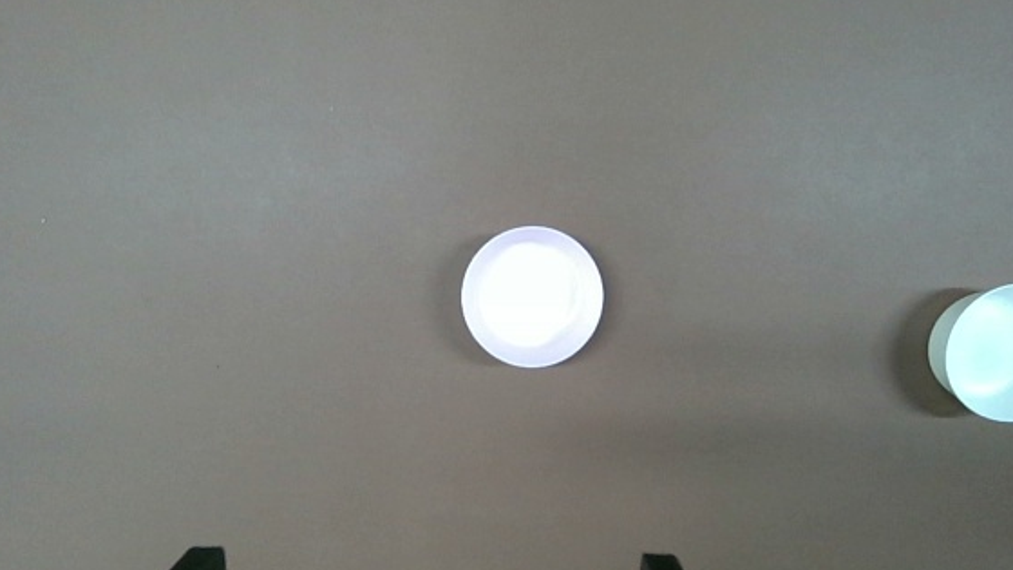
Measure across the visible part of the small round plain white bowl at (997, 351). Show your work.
Actual span ≈ 11.1 cm
Opposite edges: (988, 290), (988, 418)
Span in the image = 418 - 290 = 128 px
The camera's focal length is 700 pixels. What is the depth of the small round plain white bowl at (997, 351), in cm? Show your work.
Distance = focal length · actual span / span in the image = 700 · 11.1 / 128 = 60.7 cm
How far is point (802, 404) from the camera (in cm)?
64.0
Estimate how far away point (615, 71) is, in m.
0.61
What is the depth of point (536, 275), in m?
0.63
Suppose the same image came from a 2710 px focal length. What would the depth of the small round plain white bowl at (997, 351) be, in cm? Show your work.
Distance = focal length · actual span / span in the image = 2710 · 11.1 / 128 = 235.0 cm
